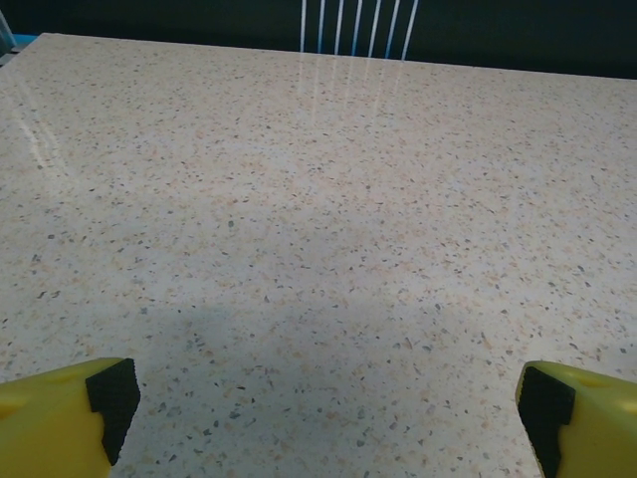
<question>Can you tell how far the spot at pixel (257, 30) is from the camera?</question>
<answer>16.0 inches.</answer>
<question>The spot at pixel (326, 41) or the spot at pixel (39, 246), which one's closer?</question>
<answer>The spot at pixel (39, 246).</answer>
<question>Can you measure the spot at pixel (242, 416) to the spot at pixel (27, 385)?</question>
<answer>3.9 inches.</answer>
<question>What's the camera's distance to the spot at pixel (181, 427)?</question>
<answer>6.2 inches.</answer>
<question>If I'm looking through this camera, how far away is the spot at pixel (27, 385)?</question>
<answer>3.0 inches.</answer>
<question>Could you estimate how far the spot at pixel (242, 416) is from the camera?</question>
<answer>6.4 inches.</answer>
